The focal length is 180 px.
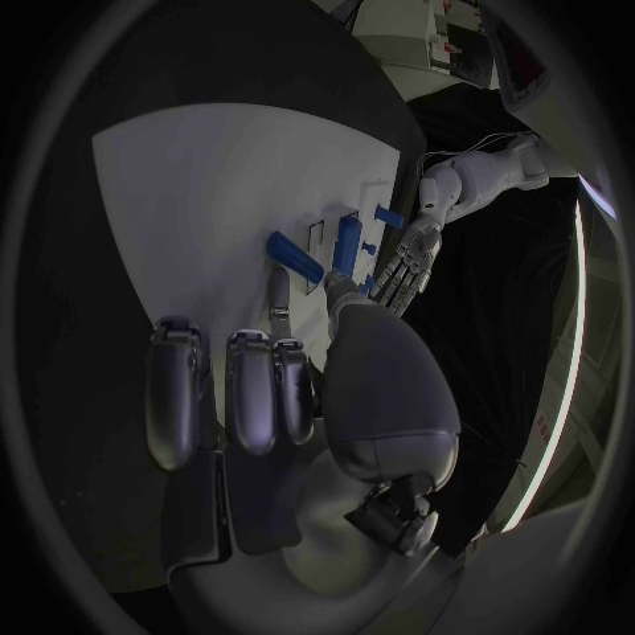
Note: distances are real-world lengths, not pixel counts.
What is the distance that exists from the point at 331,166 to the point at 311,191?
32mm

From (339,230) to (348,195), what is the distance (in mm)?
52

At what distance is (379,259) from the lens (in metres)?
0.41

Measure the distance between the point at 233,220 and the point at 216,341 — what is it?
0.07m

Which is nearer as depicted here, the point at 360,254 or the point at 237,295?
the point at 237,295

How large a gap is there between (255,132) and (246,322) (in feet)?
0.35

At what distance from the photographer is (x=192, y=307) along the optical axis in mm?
90

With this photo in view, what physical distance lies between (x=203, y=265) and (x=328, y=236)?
10.9 centimetres

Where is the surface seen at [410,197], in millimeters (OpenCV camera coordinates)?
(314, -308, 476)

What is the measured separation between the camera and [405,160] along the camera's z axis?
0.30 m

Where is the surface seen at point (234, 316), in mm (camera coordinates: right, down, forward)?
(-56, 0, 121)

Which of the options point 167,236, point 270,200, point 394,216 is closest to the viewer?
point 167,236

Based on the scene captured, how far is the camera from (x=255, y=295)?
0.432ft

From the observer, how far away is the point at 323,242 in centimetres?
15.5

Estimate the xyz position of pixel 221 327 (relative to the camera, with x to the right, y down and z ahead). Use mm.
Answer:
(-64, 6, 115)

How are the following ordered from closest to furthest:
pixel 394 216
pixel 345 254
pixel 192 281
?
pixel 192 281 < pixel 345 254 < pixel 394 216

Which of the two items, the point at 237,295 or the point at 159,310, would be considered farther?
the point at 237,295

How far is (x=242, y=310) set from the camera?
12.6 cm

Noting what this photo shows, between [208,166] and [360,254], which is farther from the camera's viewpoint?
[360,254]

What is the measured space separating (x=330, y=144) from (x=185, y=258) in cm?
13.5

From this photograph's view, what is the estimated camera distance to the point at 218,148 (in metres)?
0.07

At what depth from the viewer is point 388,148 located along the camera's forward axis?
0.712 ft

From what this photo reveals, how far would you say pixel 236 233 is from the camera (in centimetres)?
9.7
